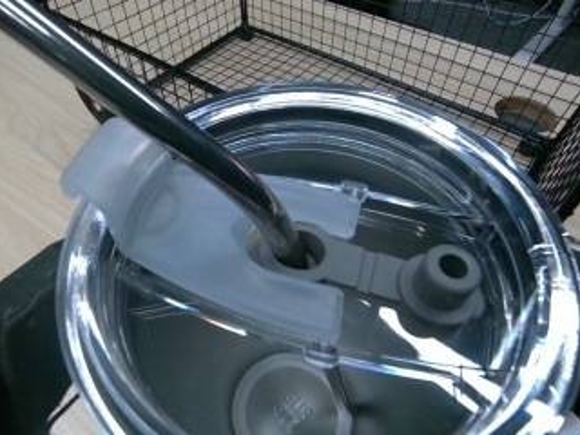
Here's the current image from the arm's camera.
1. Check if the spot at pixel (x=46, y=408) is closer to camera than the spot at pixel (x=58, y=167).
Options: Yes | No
Yes
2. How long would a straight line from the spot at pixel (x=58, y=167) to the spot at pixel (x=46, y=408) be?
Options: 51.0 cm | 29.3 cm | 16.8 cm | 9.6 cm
29.3 cm
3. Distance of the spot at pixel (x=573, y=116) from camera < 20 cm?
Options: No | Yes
No
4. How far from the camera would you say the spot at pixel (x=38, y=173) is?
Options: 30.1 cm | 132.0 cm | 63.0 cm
30.1 cm
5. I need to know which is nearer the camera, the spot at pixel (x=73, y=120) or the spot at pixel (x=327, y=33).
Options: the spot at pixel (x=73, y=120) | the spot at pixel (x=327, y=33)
the spot at pixel (x=73, y=120)
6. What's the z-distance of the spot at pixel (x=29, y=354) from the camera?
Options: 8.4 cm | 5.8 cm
5.8 cm
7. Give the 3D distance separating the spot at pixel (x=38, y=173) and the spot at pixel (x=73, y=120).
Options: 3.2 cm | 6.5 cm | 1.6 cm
6.5 cm
